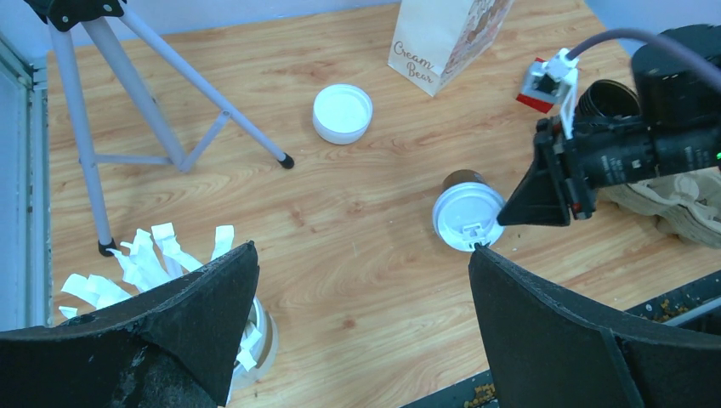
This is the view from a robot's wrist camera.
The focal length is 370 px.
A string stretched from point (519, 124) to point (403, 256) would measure 13.6 inches.
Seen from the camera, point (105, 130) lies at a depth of 22.3 inches.
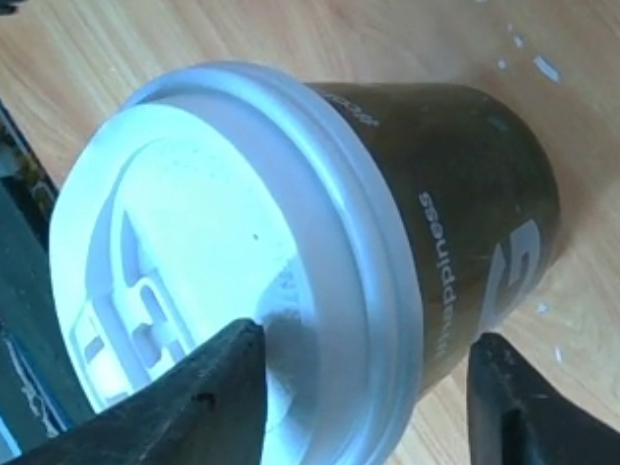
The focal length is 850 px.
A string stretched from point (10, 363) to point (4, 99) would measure 5.4 inches.
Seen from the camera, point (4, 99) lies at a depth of 15.5 inches.
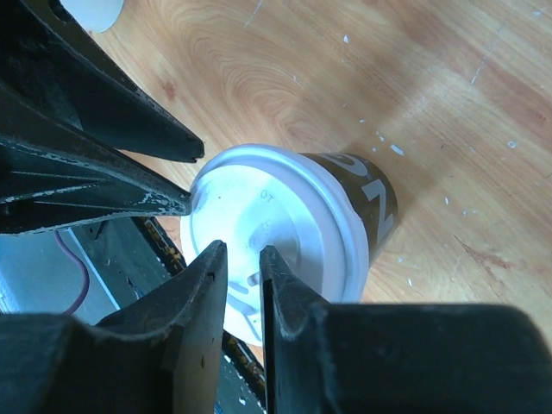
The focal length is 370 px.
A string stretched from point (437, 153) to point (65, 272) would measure 20.2 inches.
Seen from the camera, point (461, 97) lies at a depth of 7.4 inches.
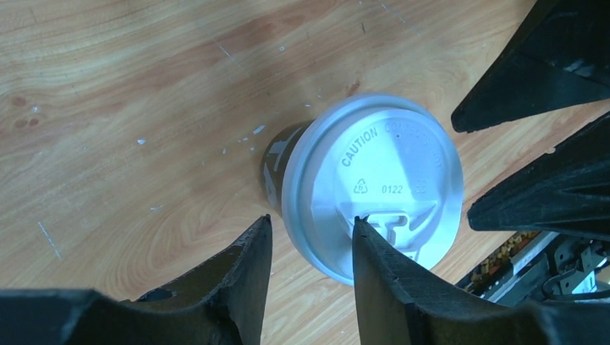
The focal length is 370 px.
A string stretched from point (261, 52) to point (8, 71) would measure 5.2 inches.
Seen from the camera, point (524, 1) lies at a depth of 12.8 inches.
